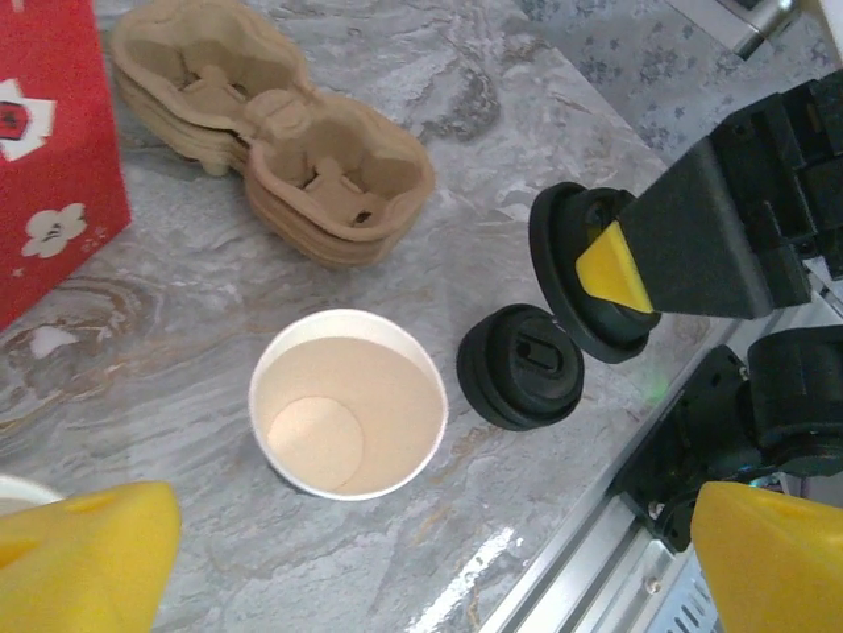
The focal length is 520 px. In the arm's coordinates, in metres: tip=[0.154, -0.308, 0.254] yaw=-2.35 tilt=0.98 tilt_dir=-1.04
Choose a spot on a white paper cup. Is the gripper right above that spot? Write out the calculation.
White paper cup: at (347, 392)
Where the gripper would land: (284, 565)
Offset right in the image: about 0.023 m
Offset up in the image: about 0.097 m
Image right, in the arm's axes = (cos(yaw), sin(yaw)) = (cos(-2.35), sin(-2.35)) = (-0.703, -0.711)
Image up, in the arm's axes = (-sin(yaw), cos(yaw)) = (0.711, -0.703)
Move = offset right * image right + offset up * image up = 0.023 * (-0.703, -0.711) + 0.097 * (0.711, -0.703) = (0.053, -0.085) m
Target = tip + move = (0.154, -0.308) + (0.053, -0.085) = (0.207, -0.393) m
Length of the move = sqrt(0.053^2 + (-0.085)^2) = 0.100 m
Lined up (within 0.02 m)? 0.100 >= 0.02, so no
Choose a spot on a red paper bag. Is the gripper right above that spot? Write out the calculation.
Red paper bag: at (62, 194)
Where the gripper would land: (284, 565)
Offset right in the image: about -0.140 m
Offset up in the image: about 0.161 m
Image right, in the arm's axes = (cos(yaw), sin(yaw)) = (cos(-2.35), sin(-2.35)) = (-0.703, -0.711)
Image up, in the arm's axes = (-sin(yaw), cos(yaw)) = (0.711, -0.703)
Move = offset right * image right + offset up * image up = -0.140 * (-0.703, -0.711) + 0.161 * (0.711, -0.703) = (0.213, -0.014) m
Target = tip + move = (0.154, -0.308) + (0.213, -0.014) = (0.367, -0.322) m
Length of the move = sqrt(0.213^2 + (-0.014)^2) = 0.213 m
Lined up (within 0.02 m)? 0.213 >= 0.02, so no
